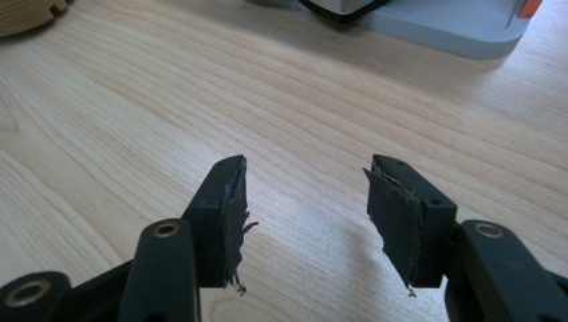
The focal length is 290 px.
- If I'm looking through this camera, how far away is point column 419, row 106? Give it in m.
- About 0.161m.
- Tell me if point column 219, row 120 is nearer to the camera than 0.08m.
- no
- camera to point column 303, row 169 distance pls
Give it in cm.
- Roughly 14.8cm from the viewpoint.
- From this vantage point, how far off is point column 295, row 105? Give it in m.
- It's about 0.170m away.
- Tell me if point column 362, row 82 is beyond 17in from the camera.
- no
